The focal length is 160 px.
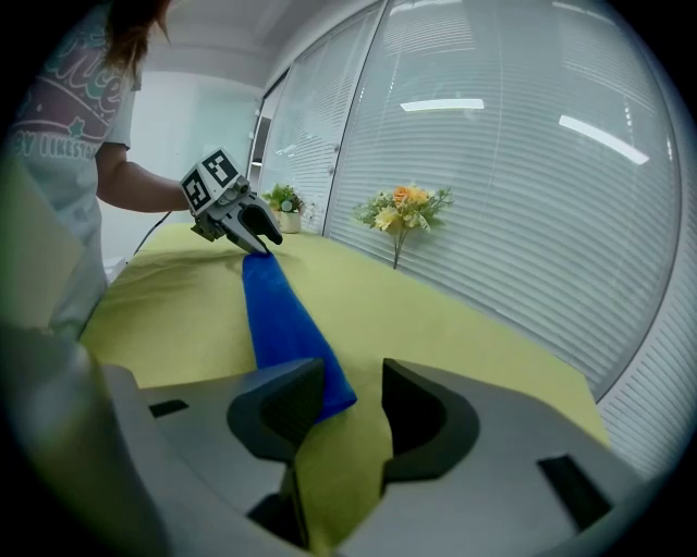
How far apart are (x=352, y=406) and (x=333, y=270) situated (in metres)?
0.275

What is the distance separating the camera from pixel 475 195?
12.15 inches

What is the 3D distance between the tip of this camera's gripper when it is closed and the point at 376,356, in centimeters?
6.8

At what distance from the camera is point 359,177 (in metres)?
0.528

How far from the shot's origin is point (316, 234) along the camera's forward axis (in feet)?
2.245

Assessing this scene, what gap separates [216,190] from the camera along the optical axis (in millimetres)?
184

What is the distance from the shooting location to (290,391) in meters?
0.069

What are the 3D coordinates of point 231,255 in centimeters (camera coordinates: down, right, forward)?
(-5.1, -25.7, 30.5)

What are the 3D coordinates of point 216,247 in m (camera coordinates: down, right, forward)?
(-0.075, -0.323, 0.324)

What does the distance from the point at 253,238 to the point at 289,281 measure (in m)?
0.100

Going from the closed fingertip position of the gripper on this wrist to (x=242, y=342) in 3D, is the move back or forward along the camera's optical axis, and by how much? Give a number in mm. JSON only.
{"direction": "forward", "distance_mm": 26}

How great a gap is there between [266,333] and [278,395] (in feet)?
0.284

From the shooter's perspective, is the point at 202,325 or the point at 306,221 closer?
the point at 202,325

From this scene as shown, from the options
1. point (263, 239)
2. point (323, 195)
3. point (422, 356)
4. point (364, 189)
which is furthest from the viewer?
point (323, 195)

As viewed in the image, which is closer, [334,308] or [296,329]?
[296,329]

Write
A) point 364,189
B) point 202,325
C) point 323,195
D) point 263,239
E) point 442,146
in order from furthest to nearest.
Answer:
point 323,195 → point 364,189 → point 263,239 → point 442,146 → point 202,325

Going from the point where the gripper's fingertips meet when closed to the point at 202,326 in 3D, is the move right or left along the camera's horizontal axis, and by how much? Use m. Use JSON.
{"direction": "left", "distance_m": 0.145}

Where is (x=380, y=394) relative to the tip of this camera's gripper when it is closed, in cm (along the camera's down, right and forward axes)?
(4.4, 3.1, 1.3)

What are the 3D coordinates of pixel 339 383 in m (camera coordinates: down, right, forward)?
(0.078, -0.009, 0.111)

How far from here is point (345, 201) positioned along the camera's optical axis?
0.588 meters

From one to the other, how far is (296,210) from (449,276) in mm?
565

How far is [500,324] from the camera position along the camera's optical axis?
0.276m

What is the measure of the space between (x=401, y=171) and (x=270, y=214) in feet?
1.258

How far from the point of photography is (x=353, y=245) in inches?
23.28

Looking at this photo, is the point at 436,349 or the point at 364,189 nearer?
the point at 436,349

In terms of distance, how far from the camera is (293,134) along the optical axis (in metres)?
0.813

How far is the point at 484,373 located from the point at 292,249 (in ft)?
1.526
